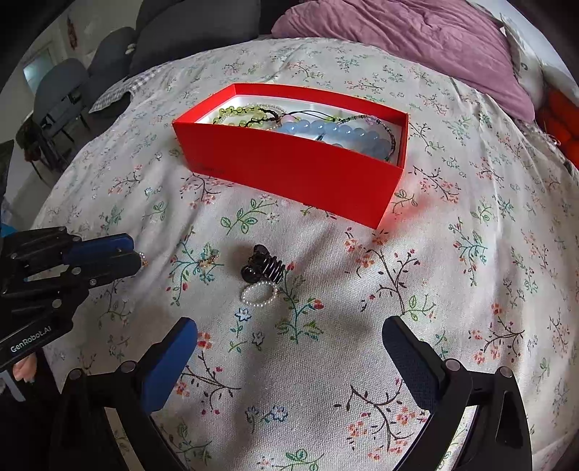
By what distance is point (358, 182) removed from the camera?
12.4 centimetres

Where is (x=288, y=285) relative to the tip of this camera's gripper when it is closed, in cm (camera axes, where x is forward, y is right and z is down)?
(0.7, -0.2, -1.8)

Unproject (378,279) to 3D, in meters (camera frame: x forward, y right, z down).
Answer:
(0.131, 0.055, 0.015)

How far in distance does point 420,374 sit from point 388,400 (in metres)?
0.043

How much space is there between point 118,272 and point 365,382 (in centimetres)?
16.0

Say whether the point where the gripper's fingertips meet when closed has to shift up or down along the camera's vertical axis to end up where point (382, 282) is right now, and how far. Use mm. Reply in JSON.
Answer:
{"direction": "up", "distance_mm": 19}

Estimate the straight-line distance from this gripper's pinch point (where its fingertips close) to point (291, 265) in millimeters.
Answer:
33

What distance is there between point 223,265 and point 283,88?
0.170 metres

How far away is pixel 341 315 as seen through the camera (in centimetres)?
12.3

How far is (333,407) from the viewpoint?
0.094m

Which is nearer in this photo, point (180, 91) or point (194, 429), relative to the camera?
point (194, 429)

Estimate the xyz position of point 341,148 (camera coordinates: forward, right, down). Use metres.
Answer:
(0.110, 0.028, -0.058)

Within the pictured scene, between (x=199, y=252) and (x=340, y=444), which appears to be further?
(x=199, y=252)

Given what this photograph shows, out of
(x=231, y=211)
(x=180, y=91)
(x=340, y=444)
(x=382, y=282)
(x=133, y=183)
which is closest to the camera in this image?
(x=340, y=444)

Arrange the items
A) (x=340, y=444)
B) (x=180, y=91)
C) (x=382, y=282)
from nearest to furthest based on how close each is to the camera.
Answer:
(x=340, y=444) < (x=382, y=282) < (x=180, y=91)

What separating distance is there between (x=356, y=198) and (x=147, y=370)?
14.3 centimetres

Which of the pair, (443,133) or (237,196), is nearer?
(237,196)

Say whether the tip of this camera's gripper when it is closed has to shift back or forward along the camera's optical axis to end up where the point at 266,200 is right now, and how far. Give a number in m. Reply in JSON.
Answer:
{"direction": "forward", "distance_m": 0.033}

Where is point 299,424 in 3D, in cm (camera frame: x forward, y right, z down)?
(9.1, 0.4, 8.7)

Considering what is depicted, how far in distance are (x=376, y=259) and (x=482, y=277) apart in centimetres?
9.4

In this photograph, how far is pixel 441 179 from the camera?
0.171 meters

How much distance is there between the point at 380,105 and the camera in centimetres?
14.6

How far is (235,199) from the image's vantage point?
16.3 cm

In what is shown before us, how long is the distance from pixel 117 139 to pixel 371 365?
47.6 cm

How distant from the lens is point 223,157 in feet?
0.505

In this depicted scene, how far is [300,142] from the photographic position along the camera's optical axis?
118mm

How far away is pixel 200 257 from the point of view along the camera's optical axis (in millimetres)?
148
